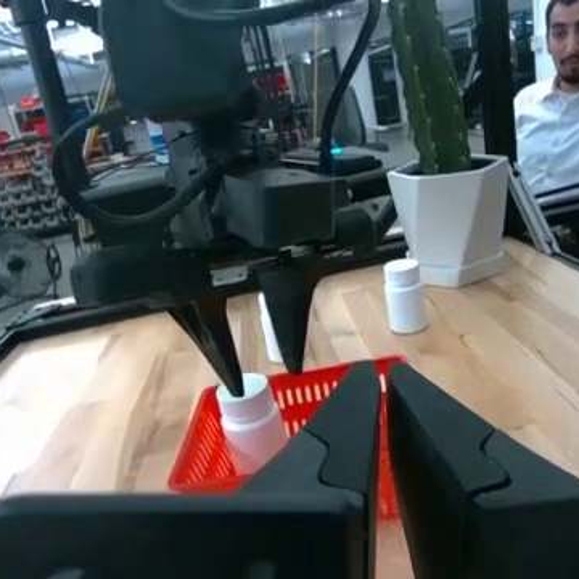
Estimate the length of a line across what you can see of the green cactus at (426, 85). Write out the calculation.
Real span ≈ 6.0 cm
Edge pixels: (404, 91), (455, 79)
Apparent span = √((455 − 404)² + (91 − 79)²) = 52 px
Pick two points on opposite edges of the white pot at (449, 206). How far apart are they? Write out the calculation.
Real span ≈ 12.9 cm
Edge pixels: (448, 174), (460, 286)
Apparent span = √((460 − 448)² + (286 − 174)²) = 113 px
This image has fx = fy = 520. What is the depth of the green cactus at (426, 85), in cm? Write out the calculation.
Distance from the camera = focal length × real span / apparent span = 520 × 6.0 / 52 = 60.0 cm
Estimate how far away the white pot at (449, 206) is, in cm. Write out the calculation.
Distance from the camera = focal length × real span / apparent span = 520 × 12.9 / 113 = 59.4 cm
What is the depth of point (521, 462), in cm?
6.4
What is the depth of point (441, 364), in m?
0.47
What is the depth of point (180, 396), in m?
0.50
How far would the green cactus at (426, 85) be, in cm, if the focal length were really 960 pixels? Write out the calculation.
Distance from the camera = focal length × real span / apparent span = 960 × 6.0 / 52 = 110.8 cm
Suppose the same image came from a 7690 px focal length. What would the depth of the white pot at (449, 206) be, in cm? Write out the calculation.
Distance from the camera = focal length × real span / apparent span = 7690 × 12.9 / 113 = 877.9 cm
